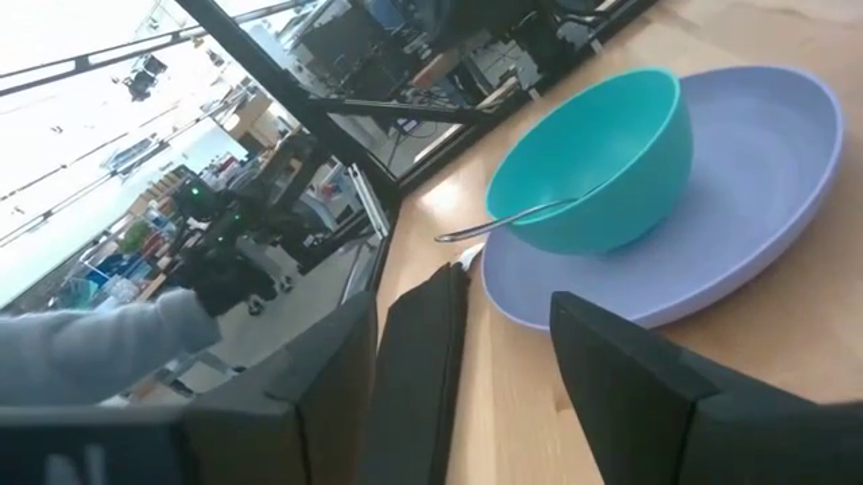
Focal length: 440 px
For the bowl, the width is 12.2 cm.
